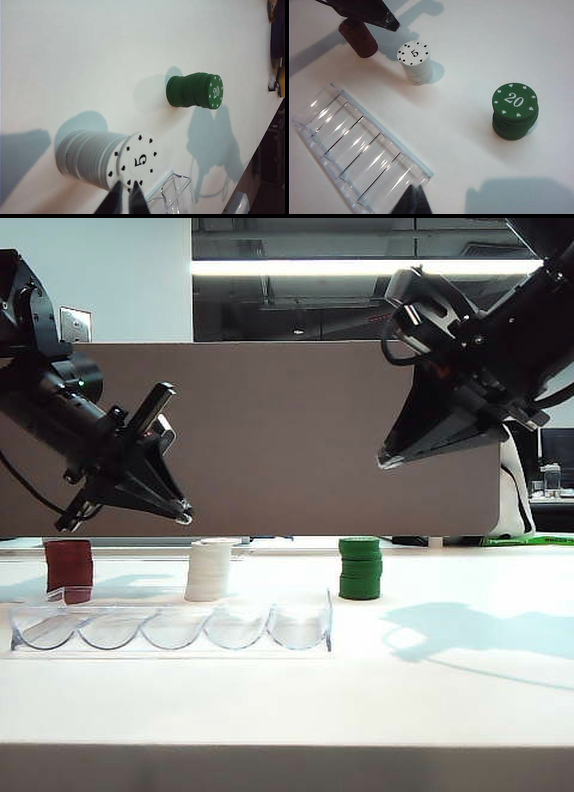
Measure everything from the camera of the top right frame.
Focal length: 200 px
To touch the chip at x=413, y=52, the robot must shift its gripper 2.1 centimeters left, 0.5 centimeters up and 19.2 centimeters forward.
